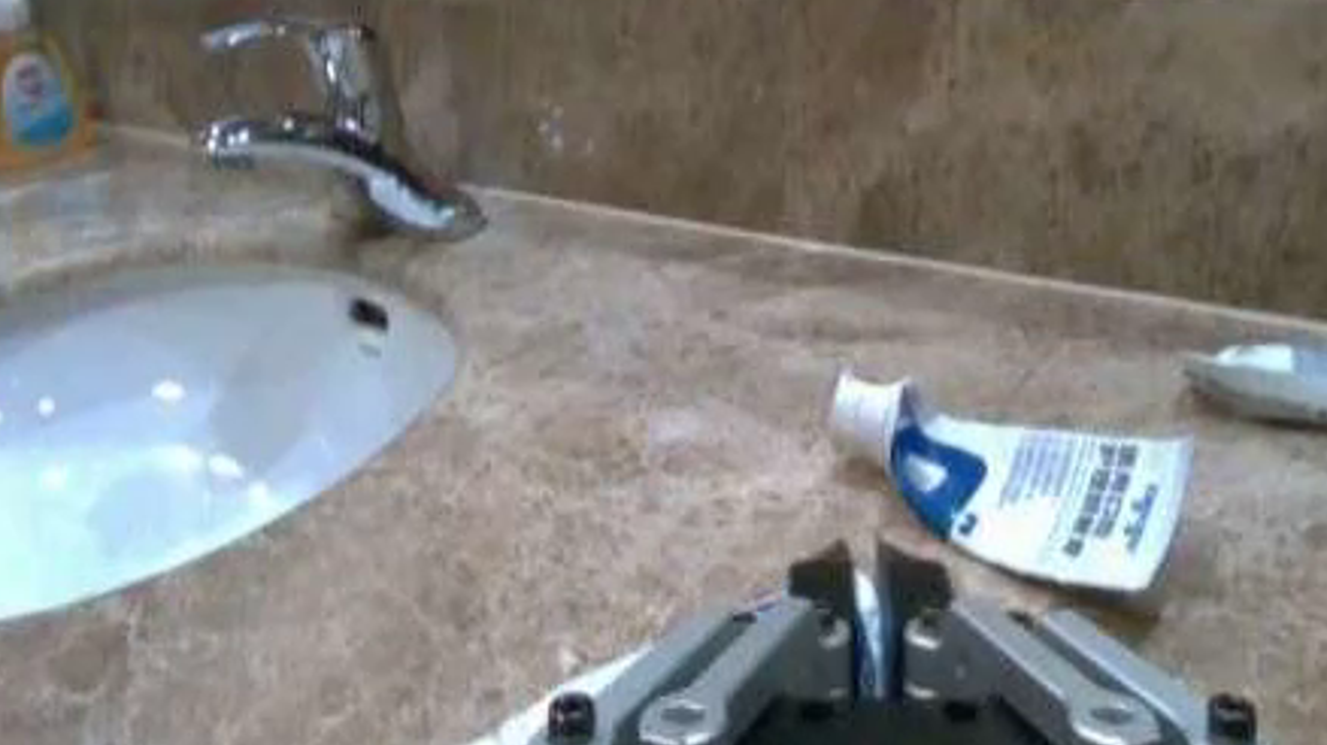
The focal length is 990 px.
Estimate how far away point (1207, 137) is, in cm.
48.8
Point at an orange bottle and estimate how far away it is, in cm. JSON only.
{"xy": [25, 86], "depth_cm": 99.6}
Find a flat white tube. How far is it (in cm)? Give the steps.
Location: (1019, 486)
Edge pixels: (878, 465), (1176, 523)
Size in the image = √((1176 − 878)² + (523 − 465)²) = 304 px
Actual size ≈ 11.7 cm
Depth = focal length × actual size ÷ size in the image = 990 × 11.7 ÷ 304 = 38.1 cm
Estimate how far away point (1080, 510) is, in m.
0.35
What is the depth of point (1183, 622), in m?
0.33
